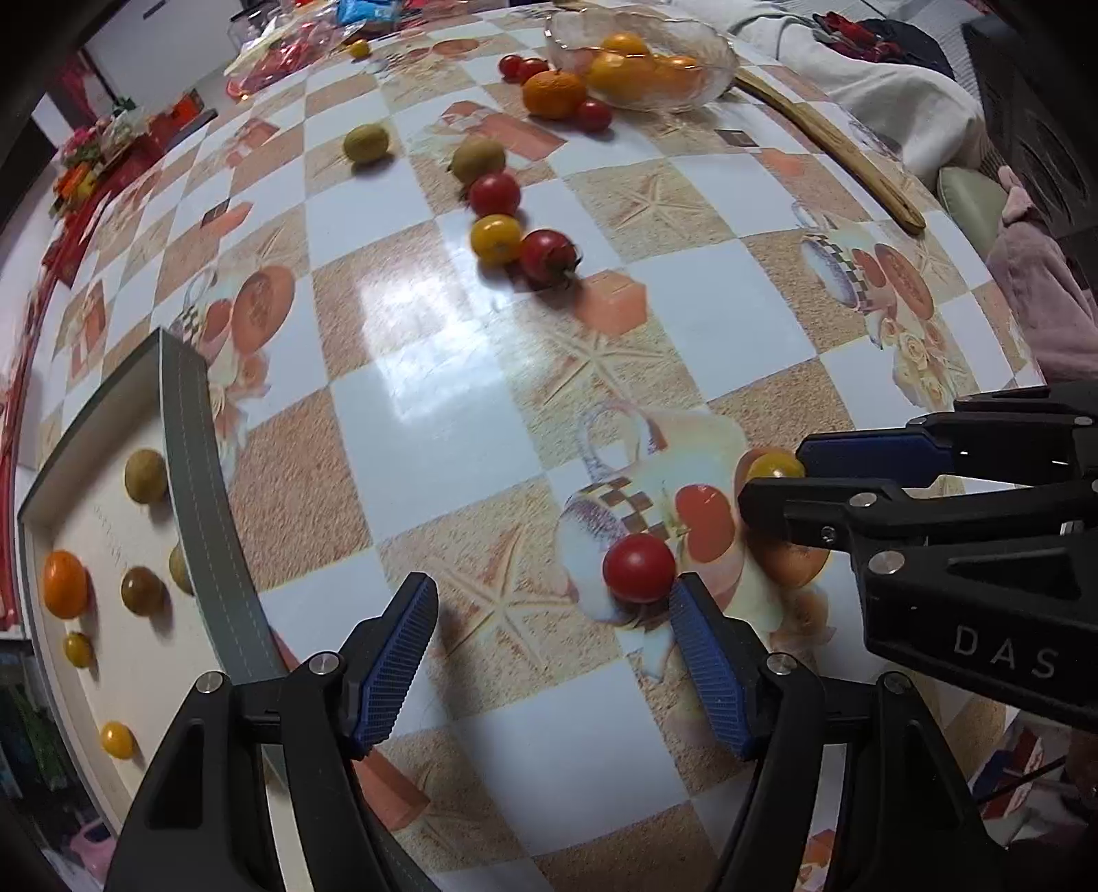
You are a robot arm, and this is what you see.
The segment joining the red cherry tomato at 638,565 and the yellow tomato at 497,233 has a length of 12.8 cm.
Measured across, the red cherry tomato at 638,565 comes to 2.2 cm.
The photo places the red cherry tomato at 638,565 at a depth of 11.7 cm.
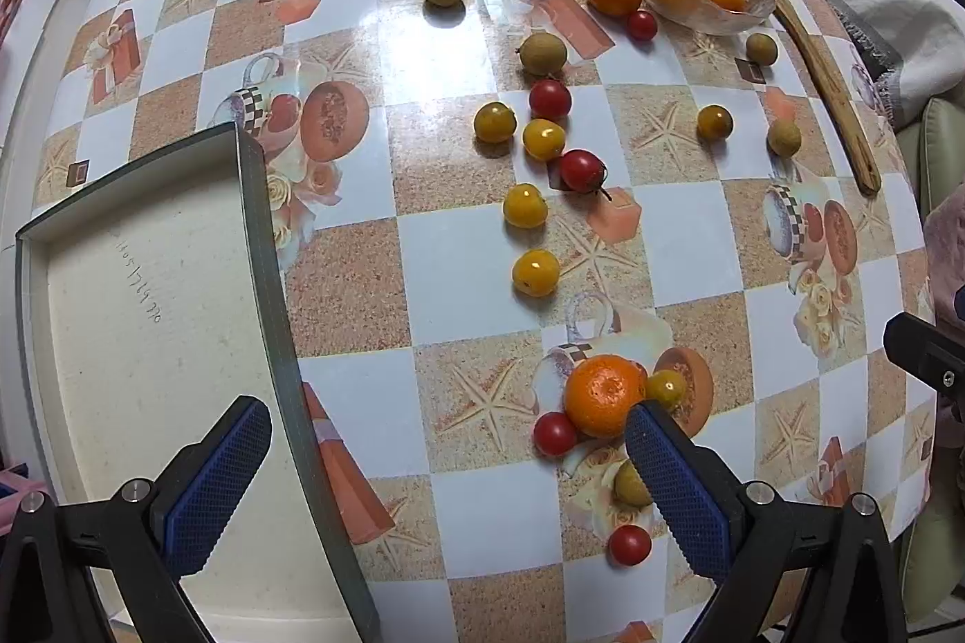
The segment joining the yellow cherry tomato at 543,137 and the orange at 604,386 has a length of 12.2 cm.
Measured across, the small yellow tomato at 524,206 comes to 2.1 cm.
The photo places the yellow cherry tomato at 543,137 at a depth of 20.1 cm.
